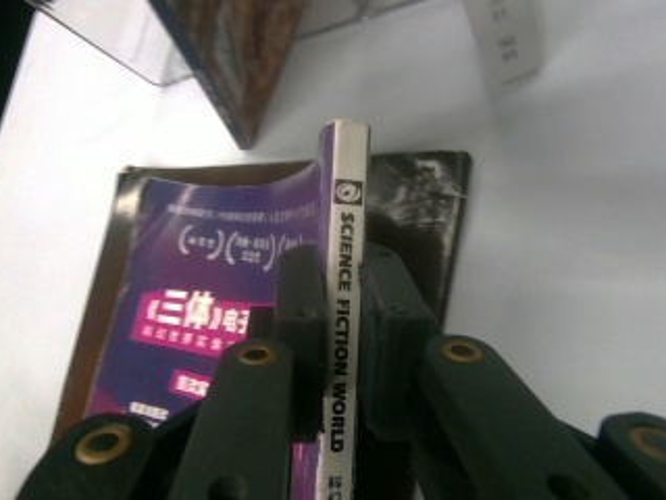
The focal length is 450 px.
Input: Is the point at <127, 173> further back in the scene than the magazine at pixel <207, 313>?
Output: Yes
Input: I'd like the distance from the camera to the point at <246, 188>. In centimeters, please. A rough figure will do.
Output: 20
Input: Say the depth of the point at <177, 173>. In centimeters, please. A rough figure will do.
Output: 25
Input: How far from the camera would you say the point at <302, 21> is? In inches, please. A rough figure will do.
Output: 9
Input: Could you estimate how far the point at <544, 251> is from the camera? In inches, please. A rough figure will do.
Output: 5
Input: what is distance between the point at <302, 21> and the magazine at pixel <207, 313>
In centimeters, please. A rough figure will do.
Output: 15
